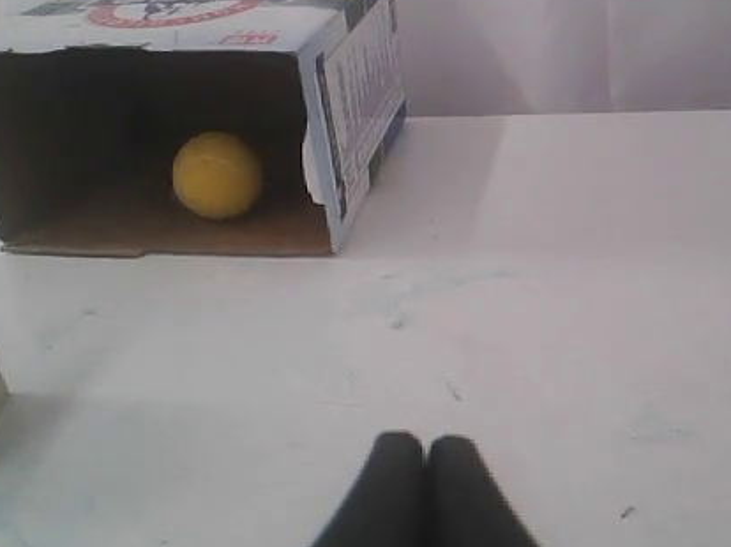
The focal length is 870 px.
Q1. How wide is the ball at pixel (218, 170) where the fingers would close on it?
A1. 2.3 inches

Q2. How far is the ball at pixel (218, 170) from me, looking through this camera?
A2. 23.0 inches

